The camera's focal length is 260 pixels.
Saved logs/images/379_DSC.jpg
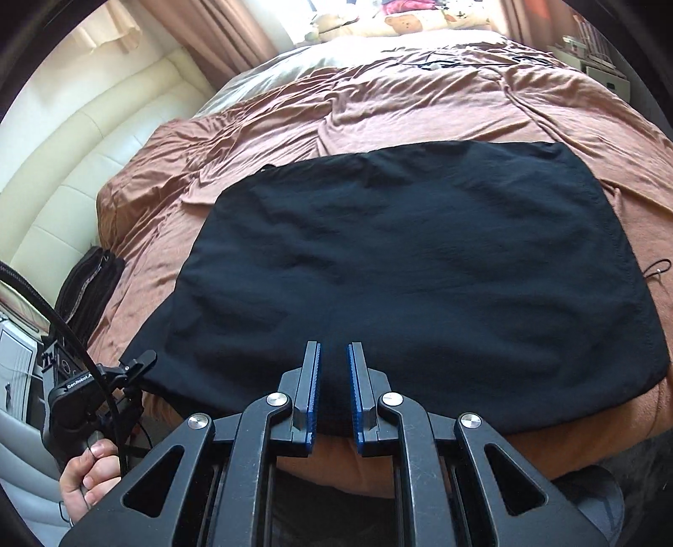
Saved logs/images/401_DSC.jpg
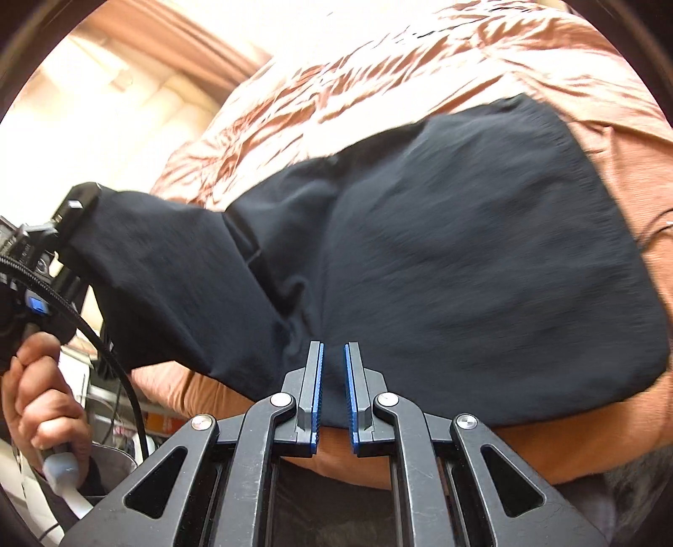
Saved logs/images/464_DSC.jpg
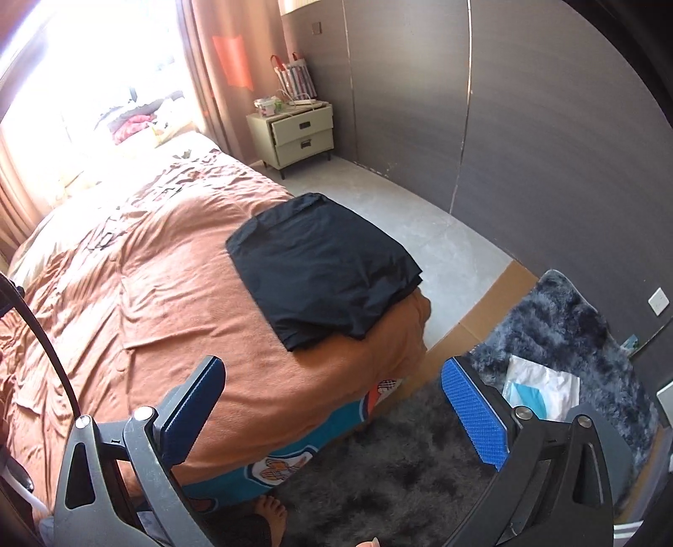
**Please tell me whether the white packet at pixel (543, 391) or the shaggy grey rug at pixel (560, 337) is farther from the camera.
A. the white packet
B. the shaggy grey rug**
B

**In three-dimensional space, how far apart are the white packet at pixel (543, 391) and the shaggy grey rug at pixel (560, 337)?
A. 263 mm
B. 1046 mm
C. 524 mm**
A

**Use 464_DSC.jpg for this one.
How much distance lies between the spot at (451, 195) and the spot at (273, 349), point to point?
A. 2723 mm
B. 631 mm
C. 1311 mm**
C

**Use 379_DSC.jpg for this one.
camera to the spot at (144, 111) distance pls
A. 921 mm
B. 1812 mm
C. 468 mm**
A

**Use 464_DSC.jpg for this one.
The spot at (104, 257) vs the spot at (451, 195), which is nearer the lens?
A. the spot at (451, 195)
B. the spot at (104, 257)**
B

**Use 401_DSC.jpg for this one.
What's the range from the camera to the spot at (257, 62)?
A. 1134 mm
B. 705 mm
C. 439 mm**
A

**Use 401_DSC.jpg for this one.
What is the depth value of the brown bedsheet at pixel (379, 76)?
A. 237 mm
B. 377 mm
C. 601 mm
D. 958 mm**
B

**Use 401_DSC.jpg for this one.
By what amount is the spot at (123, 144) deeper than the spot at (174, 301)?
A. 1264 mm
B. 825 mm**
B

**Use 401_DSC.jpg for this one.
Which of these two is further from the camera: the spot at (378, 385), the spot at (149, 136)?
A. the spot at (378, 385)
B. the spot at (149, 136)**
B

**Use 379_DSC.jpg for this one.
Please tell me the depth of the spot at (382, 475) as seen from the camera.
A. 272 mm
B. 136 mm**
B

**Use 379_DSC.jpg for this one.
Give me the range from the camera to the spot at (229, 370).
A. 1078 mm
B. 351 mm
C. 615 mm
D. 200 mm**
D

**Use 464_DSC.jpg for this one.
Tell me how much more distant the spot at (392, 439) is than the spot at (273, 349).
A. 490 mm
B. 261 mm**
B

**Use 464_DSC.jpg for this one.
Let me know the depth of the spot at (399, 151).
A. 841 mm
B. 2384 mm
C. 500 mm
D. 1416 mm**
D

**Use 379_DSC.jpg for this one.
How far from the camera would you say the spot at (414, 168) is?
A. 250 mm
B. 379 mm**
A

